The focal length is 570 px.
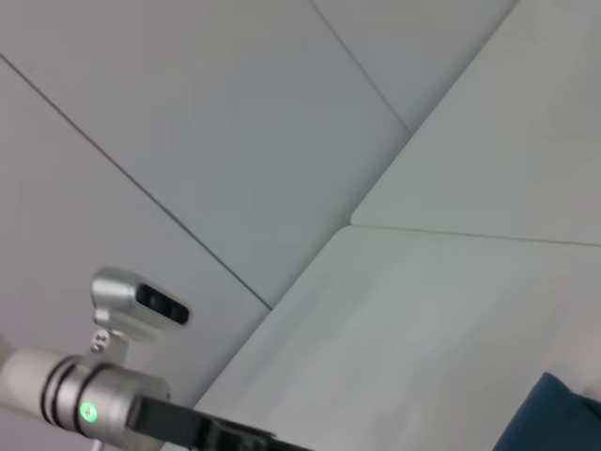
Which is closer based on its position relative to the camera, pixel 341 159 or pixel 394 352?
pixel 394 352

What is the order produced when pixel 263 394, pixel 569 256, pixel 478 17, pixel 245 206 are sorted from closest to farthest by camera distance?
pixel 569 256, pixel 263 394, pixel 245 206, pixel 478 17

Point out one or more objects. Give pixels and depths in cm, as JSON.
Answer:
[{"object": "shirt", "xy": [554, 417], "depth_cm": 42.7}]

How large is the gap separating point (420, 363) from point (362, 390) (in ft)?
0.239

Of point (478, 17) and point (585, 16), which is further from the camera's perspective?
point (478, 17)

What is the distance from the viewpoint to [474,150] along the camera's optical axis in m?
0.789

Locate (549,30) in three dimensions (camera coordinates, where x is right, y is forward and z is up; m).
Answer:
(0.377, 0.889, 0.306)

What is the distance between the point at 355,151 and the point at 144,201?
0.347m

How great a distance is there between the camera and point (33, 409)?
425mm

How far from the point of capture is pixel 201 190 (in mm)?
829

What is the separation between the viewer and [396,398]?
0.561 meters

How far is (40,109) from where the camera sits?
2.390ft

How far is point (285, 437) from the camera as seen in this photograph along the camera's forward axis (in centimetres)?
64.3

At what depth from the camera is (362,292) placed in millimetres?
739

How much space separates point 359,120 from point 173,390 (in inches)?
20.00

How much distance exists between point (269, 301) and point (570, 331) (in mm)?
505

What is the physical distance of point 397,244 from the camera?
75.8 centimetres

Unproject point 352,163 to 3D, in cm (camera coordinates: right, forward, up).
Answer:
(7.6, 93.1, 10.7)
